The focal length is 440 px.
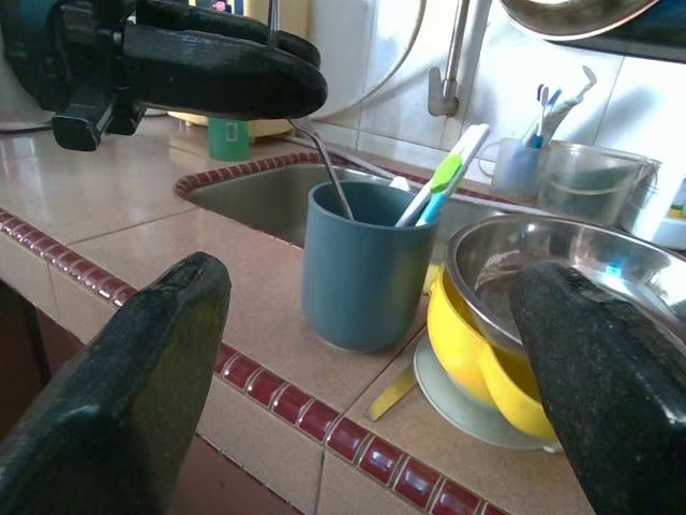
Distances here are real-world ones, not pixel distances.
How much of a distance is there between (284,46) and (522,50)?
1.791 ft

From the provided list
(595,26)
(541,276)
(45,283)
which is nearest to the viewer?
(541,276)

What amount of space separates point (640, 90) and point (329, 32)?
1.621ft

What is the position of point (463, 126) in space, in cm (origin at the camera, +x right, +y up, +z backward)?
(19.0, 20.3, -68.7)

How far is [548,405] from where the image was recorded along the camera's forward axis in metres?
0.083

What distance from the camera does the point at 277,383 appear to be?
250 millimetres

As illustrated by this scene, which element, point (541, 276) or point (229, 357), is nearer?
point (541, 276)

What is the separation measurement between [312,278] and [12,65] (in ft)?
0.577

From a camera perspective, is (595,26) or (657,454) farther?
(595,26)

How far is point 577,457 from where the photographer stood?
0.238ft

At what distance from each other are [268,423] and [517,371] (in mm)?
139

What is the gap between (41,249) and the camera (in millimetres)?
361

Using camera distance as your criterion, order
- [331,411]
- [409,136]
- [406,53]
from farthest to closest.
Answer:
1. [409,136]
2. [406,53]
3. [331,411]

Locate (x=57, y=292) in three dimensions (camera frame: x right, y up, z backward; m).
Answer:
(-0.241, -0.032, -0.359)

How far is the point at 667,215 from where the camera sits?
0.496 meters

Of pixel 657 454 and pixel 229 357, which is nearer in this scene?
pixel 657 454

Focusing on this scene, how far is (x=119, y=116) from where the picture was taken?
159 mm

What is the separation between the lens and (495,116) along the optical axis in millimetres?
657

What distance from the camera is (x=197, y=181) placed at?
1.861ft

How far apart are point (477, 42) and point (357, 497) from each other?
636mm

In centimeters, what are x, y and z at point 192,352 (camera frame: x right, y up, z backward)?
(-2.6, -1.7, -7.5)

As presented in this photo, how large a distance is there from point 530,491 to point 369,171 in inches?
22.33

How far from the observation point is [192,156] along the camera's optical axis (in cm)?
65.7
